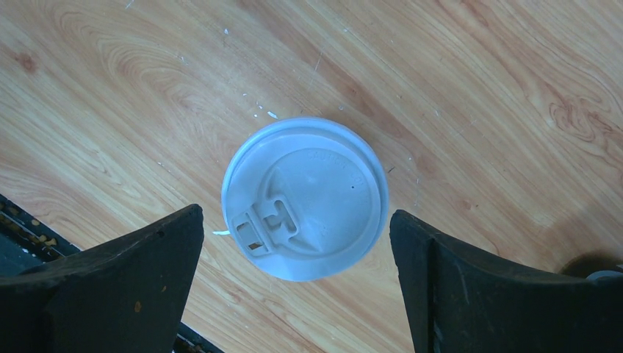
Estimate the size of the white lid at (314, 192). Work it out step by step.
Real size ≈ 8.4 cm
Endpoints: (231, 234), (378, 161)
Size in pixels = √((378 − 231)² + (234 − 161)²) = 164 px
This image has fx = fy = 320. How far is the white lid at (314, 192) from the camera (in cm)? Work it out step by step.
Distance = focal length × real size / size in pixels = 320 × 8.4 / 164 = 16.4 cm
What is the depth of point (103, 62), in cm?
24.5
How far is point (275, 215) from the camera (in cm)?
16.2
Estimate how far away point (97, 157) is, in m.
0.265
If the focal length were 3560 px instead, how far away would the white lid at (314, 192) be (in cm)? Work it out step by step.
Distance = focal length × real size / size in pixels = 3560 × 8.4 / 164 = 182.3 cm
